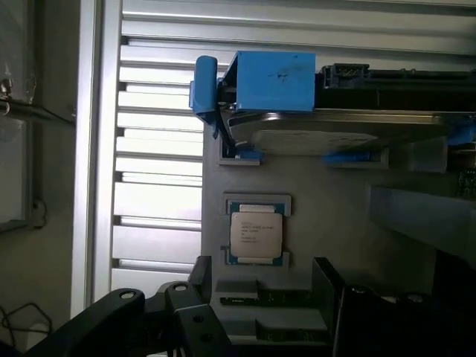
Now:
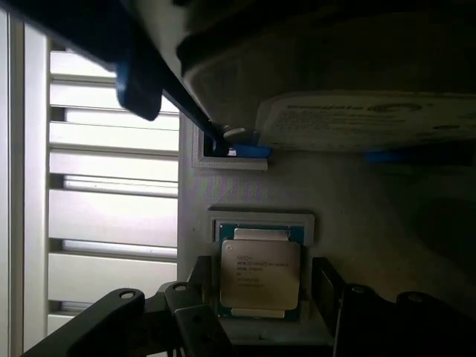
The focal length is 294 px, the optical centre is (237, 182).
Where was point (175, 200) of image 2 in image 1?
[200, 188]
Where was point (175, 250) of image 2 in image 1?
[199, 222]
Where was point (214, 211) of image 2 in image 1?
[226, 194]
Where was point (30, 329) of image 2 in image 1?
[99, 278]
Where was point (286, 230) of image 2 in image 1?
[273, 205]
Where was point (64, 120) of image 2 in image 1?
[124, 136]
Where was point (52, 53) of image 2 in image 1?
[119, 92]
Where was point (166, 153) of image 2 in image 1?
[194, 157]
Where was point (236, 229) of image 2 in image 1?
[240, 205]
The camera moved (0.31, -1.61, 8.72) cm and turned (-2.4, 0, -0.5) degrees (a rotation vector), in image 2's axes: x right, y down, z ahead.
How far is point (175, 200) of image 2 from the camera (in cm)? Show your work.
Match in image 1: (200, 188)
Lens distortion: small
Without the rotation = (200, 188) rotated by (2.4, 0, 0.5) degrees = (200, 175)
Shift in x = 200 - 175 = 25 px
Pixels from centre = 200 - 237 = -37 px
Depth = (focal length * move right - pixels from centre * move ahead) / shift = (294 * 0.31 - (-37) * 8.72) / 25 = (91.14 - (-322.64)) / 25 = 413.78 / 25 = 16.6 cm
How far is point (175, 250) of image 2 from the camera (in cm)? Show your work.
Match in image 1: (199, 222)
Lens distortion: small
Without the rotation = (199, 222) rotated by (2.4, 0, 0.5) degrees = (199, 209)
Shift in y = 209 - 250 = -41 px
Pixels from centre = 209 - 182 = 27 px
Depth = (focal length * move down - pixels from centre * move ahead) / shift = (294 * (-1.61) - 27 * 8.72) / (-41) = (-473.34 - 235.44) / (-41) = -708.78 / (-41) = 17.3 cm
